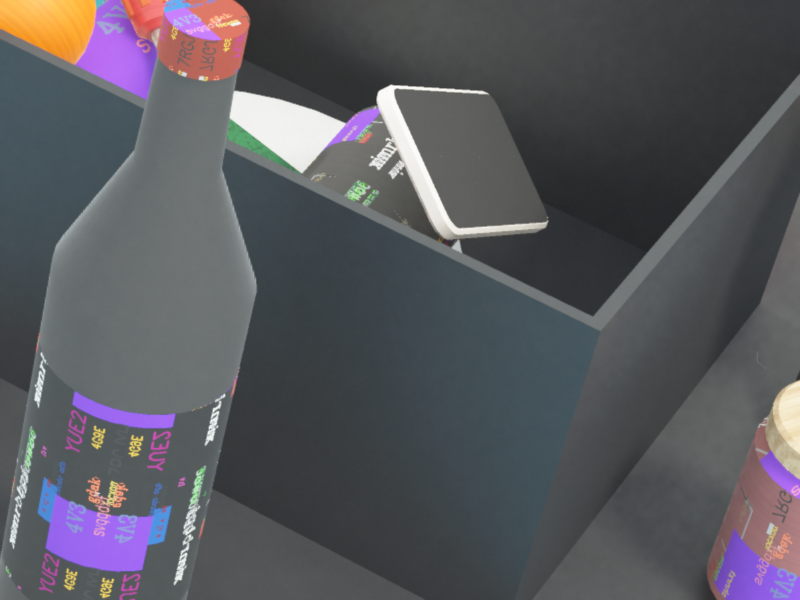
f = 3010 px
Q: Now find how far the bottle at [139, 345] is from the phone at [462, 162]. I need it in centimeters.
A: about 28 centimeters
Q: Where along the depth axis is the phone at [462, 162], counting from the camera? I need it in centimeters.
A: about 133 centimeters
Q: Find which of the point at [366, 343] and the point at [656, 91] lies farther from the camera.
A: the point at [656, 91]
Q: What depth does the camera see the bottle at [139, 345] at? I need it in centimeters.
A: about 108 centimeters
Q: Estimate depth: the point at [169, 19]. I need it in centimeters.
A: about 103 centimeters
Q: i need the depth for the point at [230, 291]
I need it in centimeters.
A: about 109 centimeters
Q: Find the distance between the point at [135, 565] and the camera. I need it in centimeters.
A: about 115 centimeters
Q: What's the camera's distance to the point at [554, 68]? I need it in centimeters.
A: about 148 centimeters
